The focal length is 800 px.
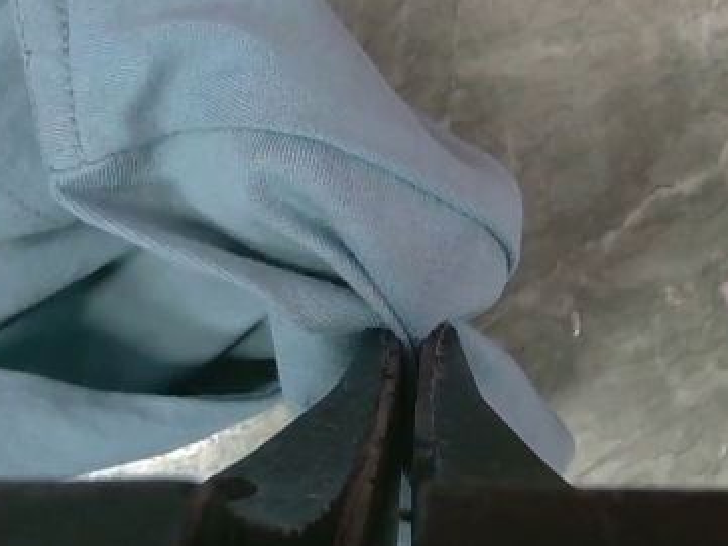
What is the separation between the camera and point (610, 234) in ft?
0.900

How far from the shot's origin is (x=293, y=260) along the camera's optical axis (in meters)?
0.161

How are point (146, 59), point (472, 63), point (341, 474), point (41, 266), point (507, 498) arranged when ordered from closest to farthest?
point (507, 498), point (341, 474), point (146, 59), point (41, 266), point (472, 63)

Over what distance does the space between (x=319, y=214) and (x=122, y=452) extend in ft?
0.331

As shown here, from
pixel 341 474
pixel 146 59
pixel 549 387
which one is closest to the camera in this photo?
pixel 341 474

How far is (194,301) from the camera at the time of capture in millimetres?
207

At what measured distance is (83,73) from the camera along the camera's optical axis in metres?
0.163

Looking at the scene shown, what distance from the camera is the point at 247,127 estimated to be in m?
0.153

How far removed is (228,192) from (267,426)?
0.134m

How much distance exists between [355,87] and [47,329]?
4.60 inches

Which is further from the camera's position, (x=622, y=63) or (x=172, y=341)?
(x=622, y=63)

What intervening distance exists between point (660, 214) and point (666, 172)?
0.050ft

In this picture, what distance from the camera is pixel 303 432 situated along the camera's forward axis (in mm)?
95

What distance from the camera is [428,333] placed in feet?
0.454

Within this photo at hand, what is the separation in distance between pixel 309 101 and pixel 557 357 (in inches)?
6.51

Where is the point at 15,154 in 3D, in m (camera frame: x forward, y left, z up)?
(0.179, 0.075, 0.026)

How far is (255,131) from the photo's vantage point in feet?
0.503

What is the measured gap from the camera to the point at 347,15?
25.7 cm

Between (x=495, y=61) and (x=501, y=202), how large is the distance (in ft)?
0.371

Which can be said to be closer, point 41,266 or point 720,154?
point 41,266

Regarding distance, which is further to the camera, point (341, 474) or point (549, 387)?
point (549, 387)

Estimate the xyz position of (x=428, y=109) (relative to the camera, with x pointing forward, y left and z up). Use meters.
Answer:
(0.264, -0.022, 0.055)

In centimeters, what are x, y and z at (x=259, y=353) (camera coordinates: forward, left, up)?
(21.4, 2.7, -2.1)
